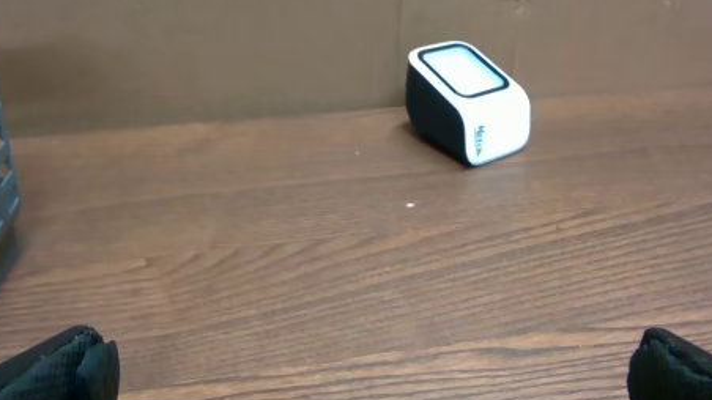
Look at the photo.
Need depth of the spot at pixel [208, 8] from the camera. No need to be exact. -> It's 55 centimeters away.
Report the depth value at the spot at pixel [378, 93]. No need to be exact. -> 63 centimeters.
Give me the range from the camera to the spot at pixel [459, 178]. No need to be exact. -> That's 48 centimeters.
